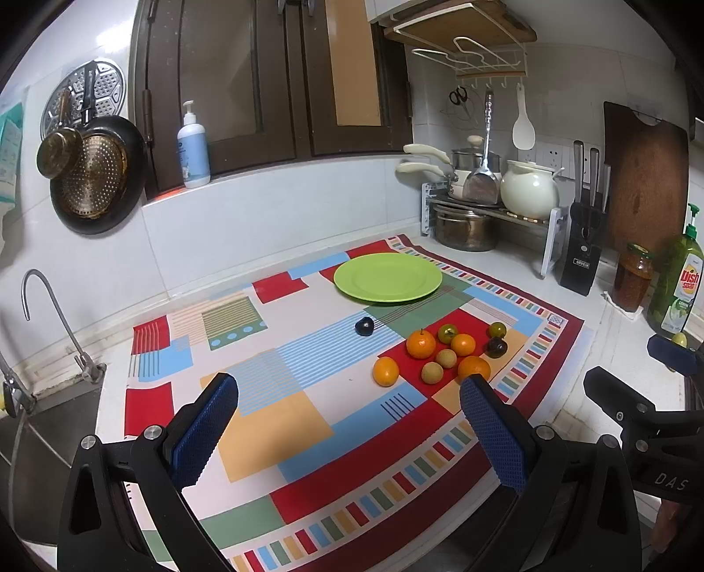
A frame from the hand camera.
The actual distance between the spot at x=489, y=415 and the spot at x=257, y=211 is close to 562 millimeters.
Seen from the camera, the spot at x=351, y=332 lies at a depth of 423 millimeters.
From the viewpoint of this photo, the spot at x=239, y=168 is 526 millimeters away.
